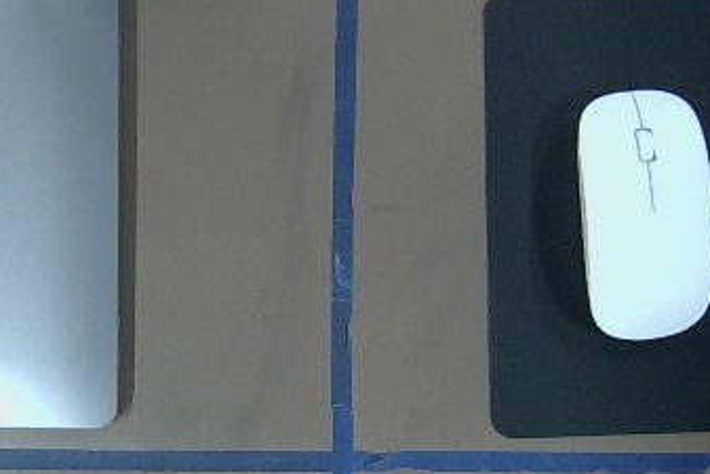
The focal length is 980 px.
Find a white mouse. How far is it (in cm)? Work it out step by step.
Location: (647, 194)
Edges: (640, 91), (656, 337)
Span in the image = √((656 − 640)² + (337 − 91)²) = 247 px
Physical span ≈ 11.2 cm
Depth = focal length × physical span / span in the image = 980 × 11.2 / 247 = 44.4 cm
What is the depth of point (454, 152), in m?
0.459
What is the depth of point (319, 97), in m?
0.457
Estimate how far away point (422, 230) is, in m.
0.462
